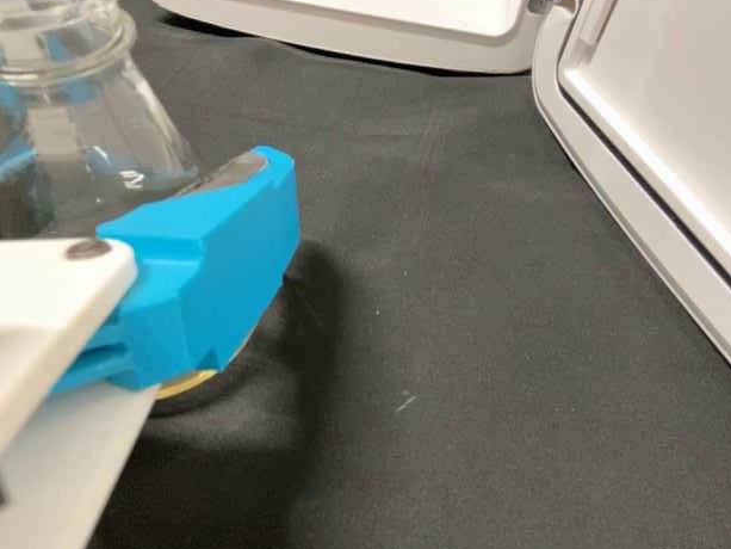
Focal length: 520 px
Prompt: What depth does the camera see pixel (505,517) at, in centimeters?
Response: The distance from the camera to pixel (505,517) is 16.0 centimeters.

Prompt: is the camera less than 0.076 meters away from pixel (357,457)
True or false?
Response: False

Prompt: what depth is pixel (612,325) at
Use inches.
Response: Seen from the camera, pixel (612,325) lies at a depth of 8.2 inches.

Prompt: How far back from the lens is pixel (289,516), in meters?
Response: Pixel (289,516) is at a depth of 0.156 meters.

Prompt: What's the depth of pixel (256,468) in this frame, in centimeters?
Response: From where the picture was taken, pixel (256,468) is about 16.4 centimeters away.

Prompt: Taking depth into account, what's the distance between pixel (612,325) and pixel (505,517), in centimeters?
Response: Straight-line distance, pixel (612,325) to pixel (505,517): 9.1 centimeters.

